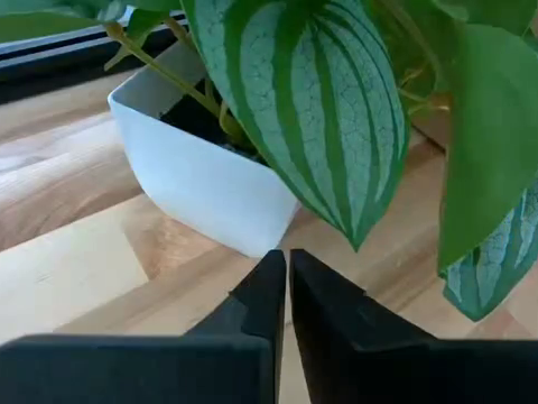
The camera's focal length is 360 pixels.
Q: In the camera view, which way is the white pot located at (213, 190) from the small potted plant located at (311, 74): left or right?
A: left
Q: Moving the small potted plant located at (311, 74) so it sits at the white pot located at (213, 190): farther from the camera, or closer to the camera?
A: farther
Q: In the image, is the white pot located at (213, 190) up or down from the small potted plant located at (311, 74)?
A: down
